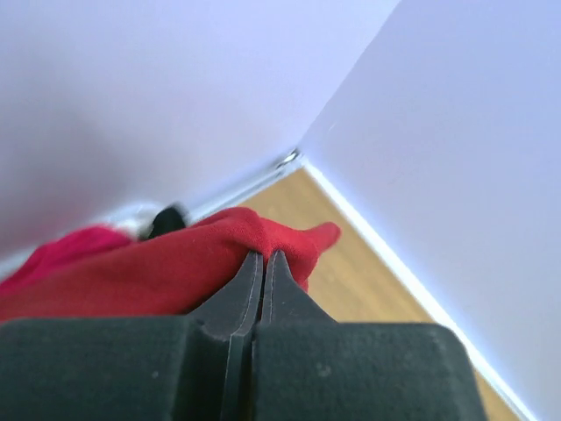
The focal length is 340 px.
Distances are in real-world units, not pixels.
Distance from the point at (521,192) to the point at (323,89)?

roughly 37.7 cm

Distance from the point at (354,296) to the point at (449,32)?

roughly 48.2 cm

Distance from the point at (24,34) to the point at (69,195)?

roughly 18.8 cm

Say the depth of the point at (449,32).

roughly 51.6 cm

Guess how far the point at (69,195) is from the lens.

roughly 34.8 cm

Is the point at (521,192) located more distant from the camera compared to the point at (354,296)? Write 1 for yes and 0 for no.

0

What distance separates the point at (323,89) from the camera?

roughly 61.8 cm

